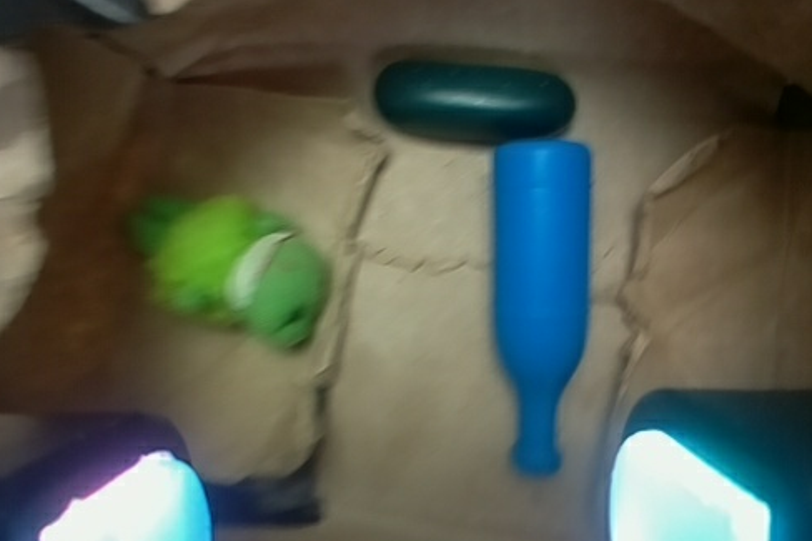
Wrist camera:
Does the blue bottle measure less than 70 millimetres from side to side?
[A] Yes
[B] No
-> [A] Yes
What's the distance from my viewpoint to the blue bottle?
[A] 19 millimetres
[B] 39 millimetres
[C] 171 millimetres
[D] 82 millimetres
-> [C] 171 millimetres
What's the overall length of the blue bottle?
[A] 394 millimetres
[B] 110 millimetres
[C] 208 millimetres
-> [B] 110 millimetres
